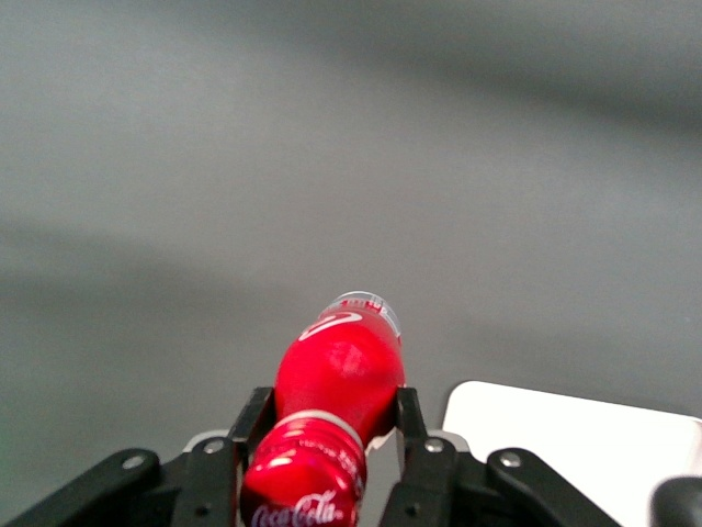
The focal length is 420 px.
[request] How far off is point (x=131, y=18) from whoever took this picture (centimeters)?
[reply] Looks like 51.6 centimeters.
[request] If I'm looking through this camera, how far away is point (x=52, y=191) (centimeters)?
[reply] The camera is 55.5 centimeters from point (x=52, y=191).
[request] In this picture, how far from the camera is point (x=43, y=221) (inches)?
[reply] The depth is 22.2 inches.
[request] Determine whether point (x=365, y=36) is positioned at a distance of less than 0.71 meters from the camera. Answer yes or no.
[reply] yes
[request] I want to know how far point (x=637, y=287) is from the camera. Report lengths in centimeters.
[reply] 56.7 centimeters, roughly.
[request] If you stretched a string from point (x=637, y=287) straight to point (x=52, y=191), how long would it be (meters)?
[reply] Somewhere around 0.795 meters.
